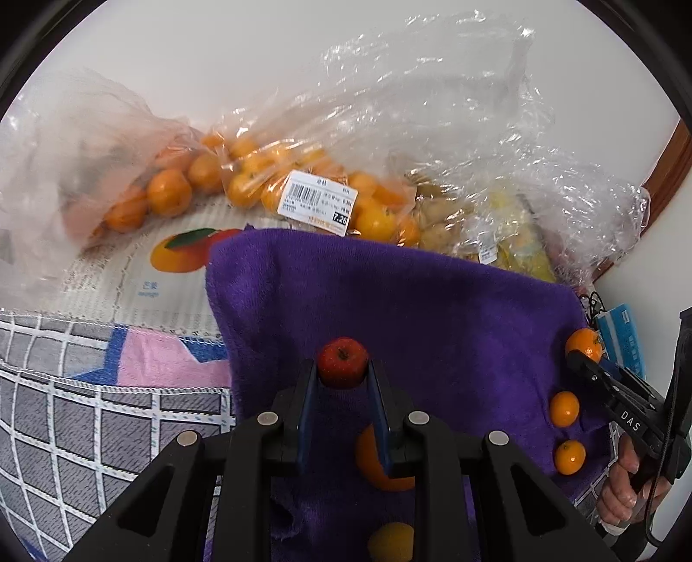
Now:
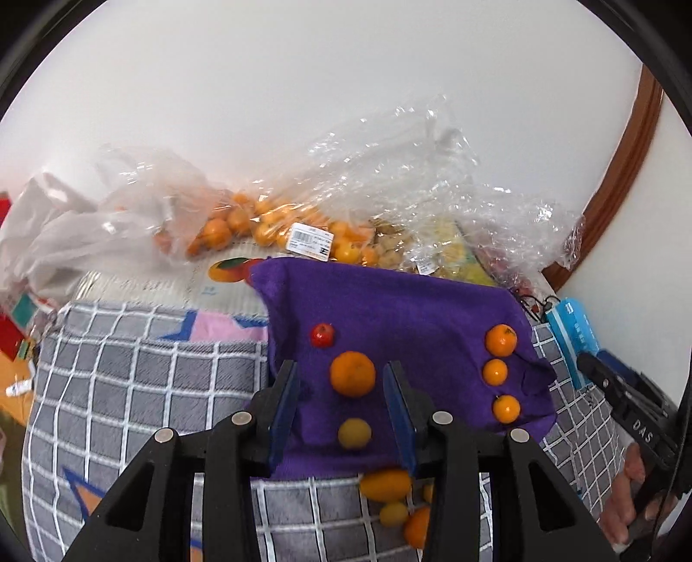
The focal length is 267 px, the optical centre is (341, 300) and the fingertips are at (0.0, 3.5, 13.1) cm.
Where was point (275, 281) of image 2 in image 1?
[254, 272]
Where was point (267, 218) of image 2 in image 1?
[248, 163]
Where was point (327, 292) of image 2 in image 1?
[342, 291]
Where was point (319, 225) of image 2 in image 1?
[332, 175]
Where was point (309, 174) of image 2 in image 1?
[318, 96]
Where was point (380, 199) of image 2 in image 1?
[428, 144]
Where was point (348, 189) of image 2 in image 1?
[379, 125]
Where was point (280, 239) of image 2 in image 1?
[268, 197]
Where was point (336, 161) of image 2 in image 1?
[365, 77]
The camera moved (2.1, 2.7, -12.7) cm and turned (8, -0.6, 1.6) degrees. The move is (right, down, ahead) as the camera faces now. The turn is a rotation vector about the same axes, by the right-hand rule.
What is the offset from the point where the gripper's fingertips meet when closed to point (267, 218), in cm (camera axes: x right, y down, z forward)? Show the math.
In image 1: (248, 163)
Lens distortion: too large to triangulate
Estimated depth ≈ 32.7 cm
Right of the camera ≈ -9.5 cm
Down from the camera ≈ -10.7 cm
Offset = (right, down, depth) - fingertips = (-9.5, -10.7, 32.7) - (0.0, 3.5, 13.1) = (-9.5, -14.2, 19.6) cm
Between the fingers? no
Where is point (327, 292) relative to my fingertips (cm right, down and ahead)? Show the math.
In image 1: (342, 291)
Lens distortion: small
Corrected for the turn = (342, 291) rotated by (-8, 0.6, -1.6) degrees = (345, 328)
Parallax in y = 328 - 292 = 36 px
Pixels from centre = 328 - 300 = 28 px
Depth = (focal length × move down - pixels from centre × move ahead) / parallax = (267 × 2.7 - 28 × (-12.7)) / 36 = (720.9 - (-355.6)) / 36 = 1076.5 / 36 = 29.9 cm
Right of the camera = (x - centre x) × depth / focal length = (327 - 341) × 29.9 / 267 = -1.6 cm
Down from the camera = (y - centre y) × depth / focal length = (292 - 300) × 29.9 / 267 = -0.9 cm
Offset = (right, down, depth) - fingertips = (-1.6, -0.9, 29.9) - (0.0, 3.5, 13.1) = (-1.6, -4.4, 16.8) cm
Between the fingers? no
